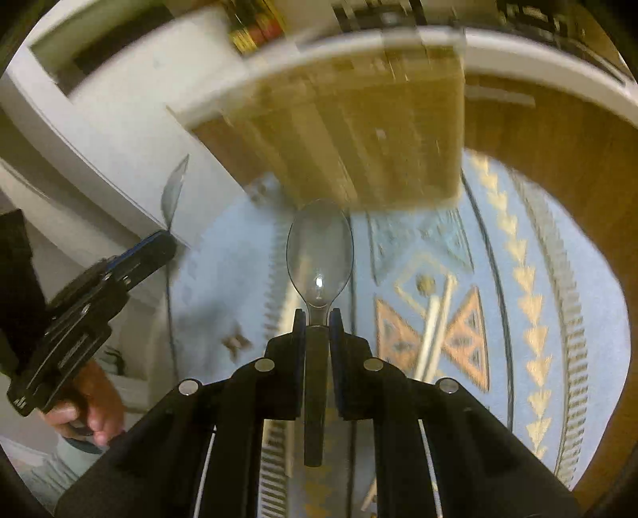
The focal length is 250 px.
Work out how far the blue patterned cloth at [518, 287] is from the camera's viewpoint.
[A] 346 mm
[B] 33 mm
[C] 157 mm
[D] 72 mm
[C]
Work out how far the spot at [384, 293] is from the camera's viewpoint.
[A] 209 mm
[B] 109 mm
[A]
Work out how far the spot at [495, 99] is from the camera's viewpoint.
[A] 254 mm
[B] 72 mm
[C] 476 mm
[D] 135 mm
[A]
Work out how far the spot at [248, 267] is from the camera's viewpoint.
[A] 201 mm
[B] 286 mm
[B]
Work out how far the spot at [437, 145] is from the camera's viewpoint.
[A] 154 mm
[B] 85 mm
[A]
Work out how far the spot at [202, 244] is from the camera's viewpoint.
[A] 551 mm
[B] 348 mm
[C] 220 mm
[B]
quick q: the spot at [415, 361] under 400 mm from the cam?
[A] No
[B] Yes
[B]
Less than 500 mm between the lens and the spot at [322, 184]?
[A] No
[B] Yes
[B]
